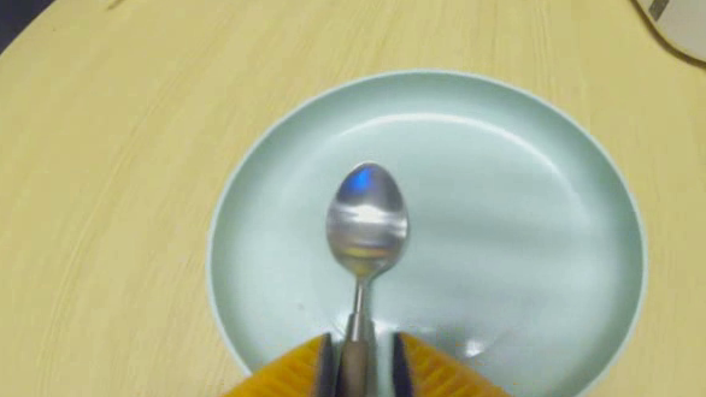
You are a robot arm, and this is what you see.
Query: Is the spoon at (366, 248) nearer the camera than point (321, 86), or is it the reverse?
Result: Pretty sure it's the spoon at (366, 248).
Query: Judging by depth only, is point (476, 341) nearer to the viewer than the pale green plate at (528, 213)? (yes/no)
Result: Yes.
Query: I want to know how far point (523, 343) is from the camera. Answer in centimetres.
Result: 15.2 centimetres, roughly.
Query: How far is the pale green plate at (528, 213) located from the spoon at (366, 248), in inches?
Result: My estimate is 3.3 inches.
